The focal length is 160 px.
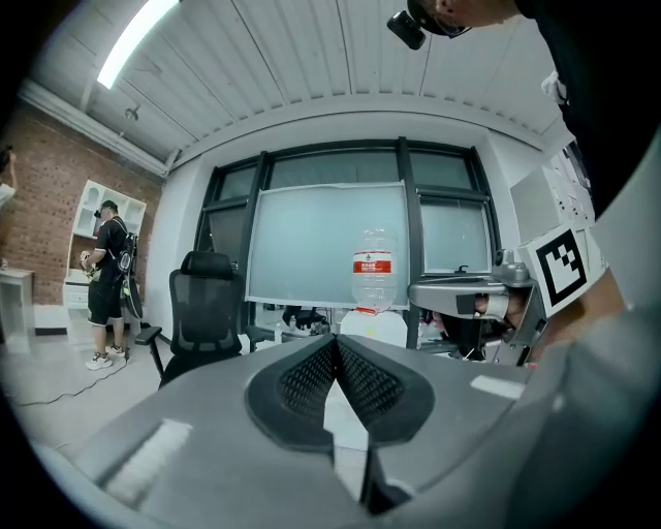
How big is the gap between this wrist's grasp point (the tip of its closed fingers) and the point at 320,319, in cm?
145.1

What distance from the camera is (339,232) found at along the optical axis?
4.643ft

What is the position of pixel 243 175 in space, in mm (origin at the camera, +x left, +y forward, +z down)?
(1204, 1778, -1164)

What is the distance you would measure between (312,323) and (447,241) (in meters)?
1.507

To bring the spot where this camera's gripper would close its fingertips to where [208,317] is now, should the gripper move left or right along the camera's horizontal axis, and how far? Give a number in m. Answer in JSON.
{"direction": "left", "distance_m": 0.823}

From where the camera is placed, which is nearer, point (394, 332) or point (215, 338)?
point (394, 332)

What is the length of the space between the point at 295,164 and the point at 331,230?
988 millimetres

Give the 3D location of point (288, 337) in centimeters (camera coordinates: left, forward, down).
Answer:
(42.3, 138.5, 73.4)

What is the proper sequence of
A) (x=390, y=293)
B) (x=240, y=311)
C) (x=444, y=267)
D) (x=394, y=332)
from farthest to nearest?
(x=240, y=311) > (x=444, y=267) > (x=390, y=293) > (x=394, y=332)

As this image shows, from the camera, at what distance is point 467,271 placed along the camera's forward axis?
117.4cm

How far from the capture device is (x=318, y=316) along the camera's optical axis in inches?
57.45

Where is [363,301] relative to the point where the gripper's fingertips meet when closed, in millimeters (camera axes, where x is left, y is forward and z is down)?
(-137, 614, 137)

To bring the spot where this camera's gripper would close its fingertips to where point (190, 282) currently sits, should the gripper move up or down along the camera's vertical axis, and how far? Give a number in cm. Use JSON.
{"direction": "down", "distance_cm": 8.6}

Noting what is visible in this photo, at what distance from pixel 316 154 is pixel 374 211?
100.7cm

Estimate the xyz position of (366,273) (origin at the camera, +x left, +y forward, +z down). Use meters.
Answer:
(-0.155, 0.708, 0.055)

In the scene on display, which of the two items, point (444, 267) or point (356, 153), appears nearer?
point (444, 267)

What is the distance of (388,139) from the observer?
4.588 ft

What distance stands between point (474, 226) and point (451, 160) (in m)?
0.834

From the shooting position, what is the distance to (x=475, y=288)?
11.5 cm

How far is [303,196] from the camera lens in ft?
4.990

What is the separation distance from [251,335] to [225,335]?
355 millimetres

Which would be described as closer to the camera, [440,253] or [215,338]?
[215,338]

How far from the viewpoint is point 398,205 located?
4.446 feet

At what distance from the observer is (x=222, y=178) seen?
6.030 feet

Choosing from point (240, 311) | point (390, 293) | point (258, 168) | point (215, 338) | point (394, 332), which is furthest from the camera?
point (258, 168)

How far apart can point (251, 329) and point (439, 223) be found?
66.94 inches

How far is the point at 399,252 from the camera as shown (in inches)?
51.64
